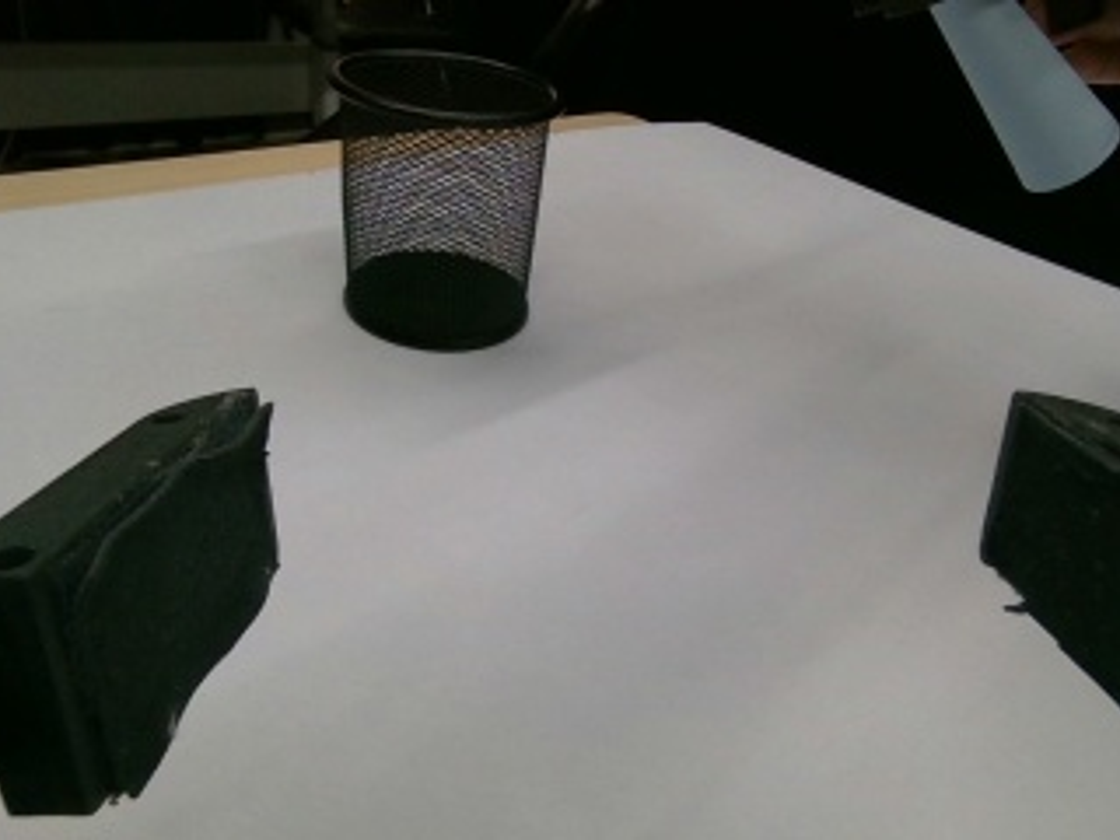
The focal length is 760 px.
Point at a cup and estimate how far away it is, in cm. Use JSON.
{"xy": [442, 194], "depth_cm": 27.8}
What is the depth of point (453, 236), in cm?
28.9
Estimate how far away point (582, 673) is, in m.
0.205
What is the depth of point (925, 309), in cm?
44.2
